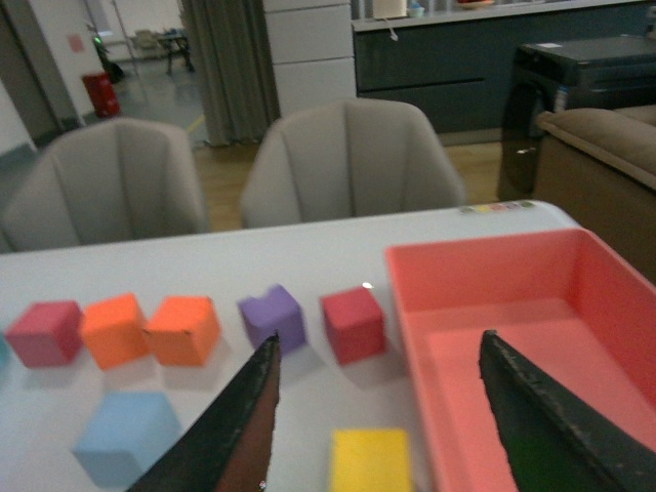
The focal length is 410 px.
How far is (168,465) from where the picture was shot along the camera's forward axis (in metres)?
0.062

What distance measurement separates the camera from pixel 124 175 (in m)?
0.967

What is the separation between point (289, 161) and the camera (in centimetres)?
89.6

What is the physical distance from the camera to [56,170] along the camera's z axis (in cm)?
93.7

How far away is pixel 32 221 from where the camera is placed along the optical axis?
92.6cm

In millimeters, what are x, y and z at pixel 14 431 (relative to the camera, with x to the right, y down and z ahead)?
(-349, 200, 450)

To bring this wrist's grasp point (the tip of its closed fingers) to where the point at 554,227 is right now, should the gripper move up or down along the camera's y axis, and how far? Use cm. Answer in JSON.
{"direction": "up", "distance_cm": 6.2}

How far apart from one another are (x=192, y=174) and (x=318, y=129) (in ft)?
0.995

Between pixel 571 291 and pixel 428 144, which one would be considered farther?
pixel 428 144

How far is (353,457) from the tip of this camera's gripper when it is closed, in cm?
25.8

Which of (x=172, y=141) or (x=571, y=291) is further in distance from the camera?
(x=172, y=141)

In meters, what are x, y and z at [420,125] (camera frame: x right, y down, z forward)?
(0.203, -0.278, 0.903)

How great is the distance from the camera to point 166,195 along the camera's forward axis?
3.129ft

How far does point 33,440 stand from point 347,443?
0.354 meters

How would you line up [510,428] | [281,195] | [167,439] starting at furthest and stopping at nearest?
[281,195], [167,439], [510,428]

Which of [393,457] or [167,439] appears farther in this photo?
[167,439]

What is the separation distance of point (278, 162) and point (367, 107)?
235mm

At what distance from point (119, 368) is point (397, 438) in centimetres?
36.7

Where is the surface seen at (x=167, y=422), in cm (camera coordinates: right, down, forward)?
(-14.8, 15.8, 37.3)

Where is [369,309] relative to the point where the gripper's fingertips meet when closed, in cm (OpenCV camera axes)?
(3.7, 4.2, 35.5)

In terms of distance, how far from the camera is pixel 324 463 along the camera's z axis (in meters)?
0.376

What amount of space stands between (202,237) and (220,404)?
72.8 centimetres

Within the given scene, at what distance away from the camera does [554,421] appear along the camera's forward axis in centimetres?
7.0

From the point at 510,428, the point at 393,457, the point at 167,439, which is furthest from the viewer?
the point at 167,439

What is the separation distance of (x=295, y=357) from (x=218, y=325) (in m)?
0.110

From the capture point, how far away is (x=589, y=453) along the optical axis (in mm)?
63

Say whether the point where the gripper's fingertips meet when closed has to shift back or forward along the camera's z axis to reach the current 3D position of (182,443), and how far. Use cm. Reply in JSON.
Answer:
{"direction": "back", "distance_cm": 3.4}
